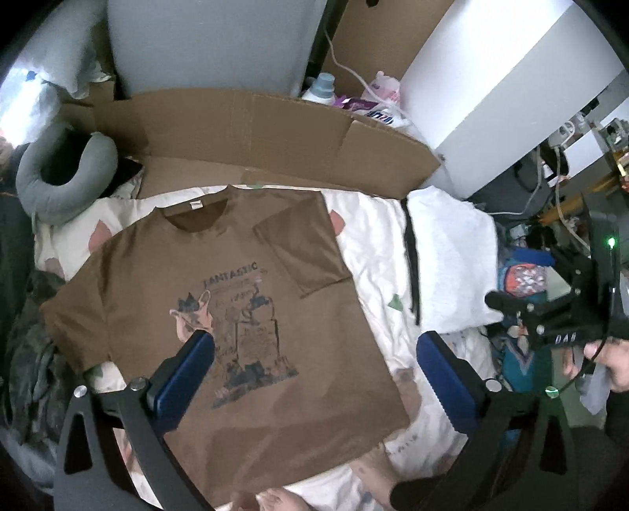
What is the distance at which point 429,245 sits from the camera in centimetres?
51.7

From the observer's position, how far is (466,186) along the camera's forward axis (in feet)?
1.692

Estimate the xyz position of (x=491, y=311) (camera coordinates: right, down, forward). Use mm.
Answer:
(477, 128, 519)

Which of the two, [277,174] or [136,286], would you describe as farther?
[277,174]

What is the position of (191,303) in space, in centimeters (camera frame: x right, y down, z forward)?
(-25.1, 8.0, 44.1)

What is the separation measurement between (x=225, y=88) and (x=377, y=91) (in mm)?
412

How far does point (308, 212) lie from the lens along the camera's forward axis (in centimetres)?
56.4

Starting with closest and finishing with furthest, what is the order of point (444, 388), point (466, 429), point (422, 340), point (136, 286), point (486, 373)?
point (466, 429), point (444, 388), point (422, 340), point (136, 286), point (486, 373)

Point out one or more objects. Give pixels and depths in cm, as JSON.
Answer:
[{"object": "brown T-shirt", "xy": [244, 322], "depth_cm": 46.0}]

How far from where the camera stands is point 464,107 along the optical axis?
338 millimetres

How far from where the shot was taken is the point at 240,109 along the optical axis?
402 mm

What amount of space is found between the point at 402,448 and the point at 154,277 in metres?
0.716

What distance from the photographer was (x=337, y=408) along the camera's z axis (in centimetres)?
44.7

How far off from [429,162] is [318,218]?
29.1cm

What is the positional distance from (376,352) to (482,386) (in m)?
0.466

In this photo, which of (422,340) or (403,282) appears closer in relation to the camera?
(422,340)

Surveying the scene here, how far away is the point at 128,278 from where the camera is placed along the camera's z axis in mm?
404

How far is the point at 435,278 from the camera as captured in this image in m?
0.500
